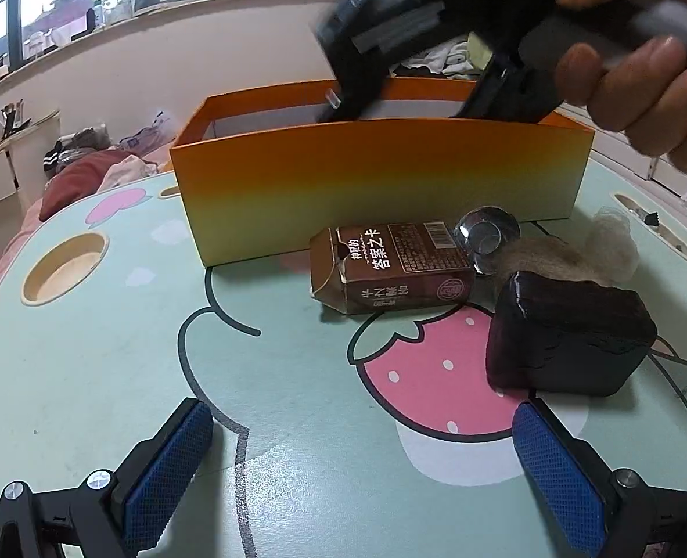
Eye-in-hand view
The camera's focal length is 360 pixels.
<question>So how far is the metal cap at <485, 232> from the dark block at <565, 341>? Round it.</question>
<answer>About 7 centimetres.</answer>
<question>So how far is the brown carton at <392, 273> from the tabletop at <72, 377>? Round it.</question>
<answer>About 15 centimetres.</answer>
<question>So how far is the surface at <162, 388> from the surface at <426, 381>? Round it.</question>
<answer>About 10 centimetres.</answer>
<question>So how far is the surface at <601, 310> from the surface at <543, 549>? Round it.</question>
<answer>About 8 centimetres.</answer>
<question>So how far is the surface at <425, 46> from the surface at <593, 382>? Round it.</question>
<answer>About 15 centimetres.</answer>
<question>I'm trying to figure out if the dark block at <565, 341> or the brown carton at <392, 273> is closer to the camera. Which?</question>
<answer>The dark block.</answer>
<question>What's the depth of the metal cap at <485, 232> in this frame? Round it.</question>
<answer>About 15 centimetres.</answer>
